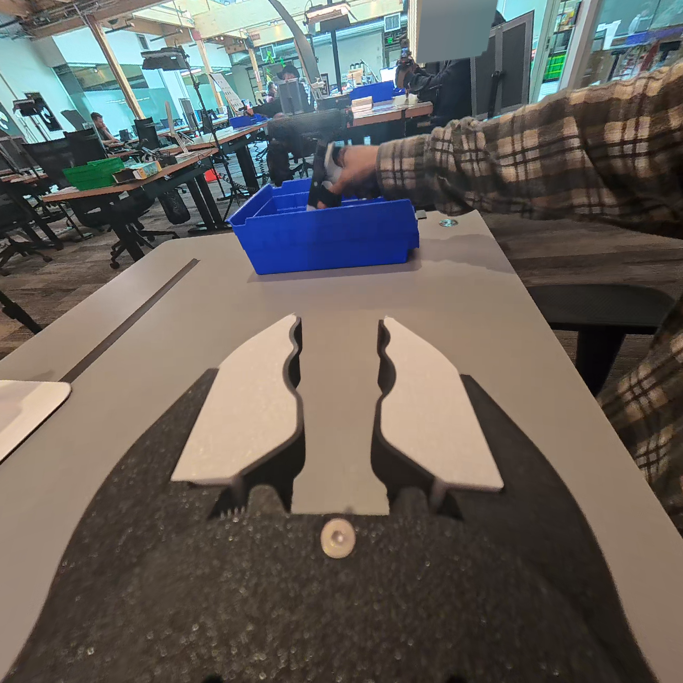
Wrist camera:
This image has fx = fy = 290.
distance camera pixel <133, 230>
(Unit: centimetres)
255.7 cm
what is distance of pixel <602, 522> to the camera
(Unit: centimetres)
18.2 cm
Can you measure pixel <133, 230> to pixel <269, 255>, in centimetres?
283.5 cm
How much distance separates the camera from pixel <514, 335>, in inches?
12.3 in
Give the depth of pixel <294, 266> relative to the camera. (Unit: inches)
19.5 in
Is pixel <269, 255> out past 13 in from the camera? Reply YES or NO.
YES
